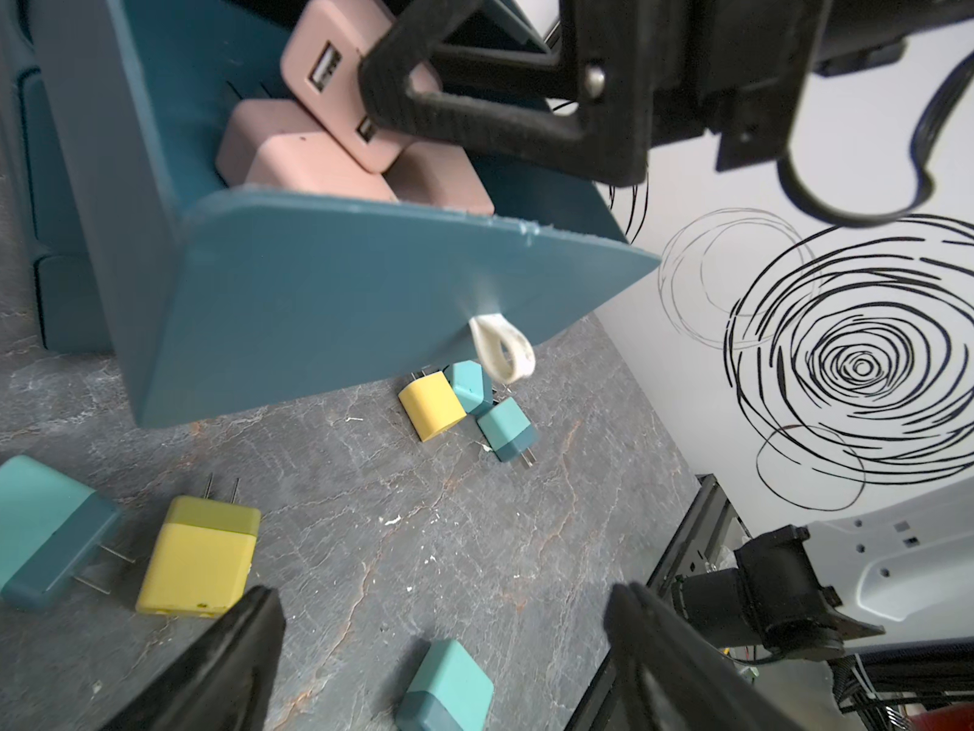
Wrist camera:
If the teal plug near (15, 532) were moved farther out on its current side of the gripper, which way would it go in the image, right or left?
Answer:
Left.
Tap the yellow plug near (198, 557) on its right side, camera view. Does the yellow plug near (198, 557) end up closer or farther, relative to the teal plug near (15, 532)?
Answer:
Closer.
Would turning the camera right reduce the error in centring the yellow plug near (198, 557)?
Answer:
No.
